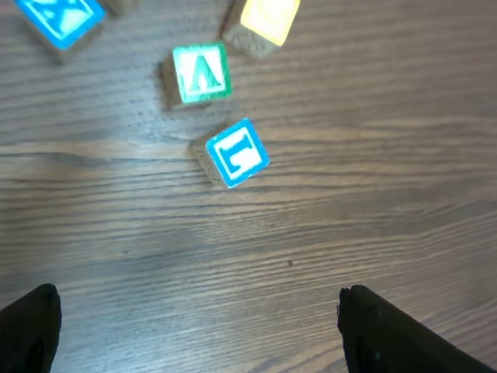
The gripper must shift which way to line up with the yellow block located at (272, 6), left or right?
right

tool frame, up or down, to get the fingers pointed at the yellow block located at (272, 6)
up

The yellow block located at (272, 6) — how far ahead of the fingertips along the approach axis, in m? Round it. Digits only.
0.15

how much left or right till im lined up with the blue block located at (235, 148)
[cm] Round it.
right: 2

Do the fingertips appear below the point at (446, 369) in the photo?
no

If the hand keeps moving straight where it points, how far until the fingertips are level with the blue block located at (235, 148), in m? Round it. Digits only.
0.11

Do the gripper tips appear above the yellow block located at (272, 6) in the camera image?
no

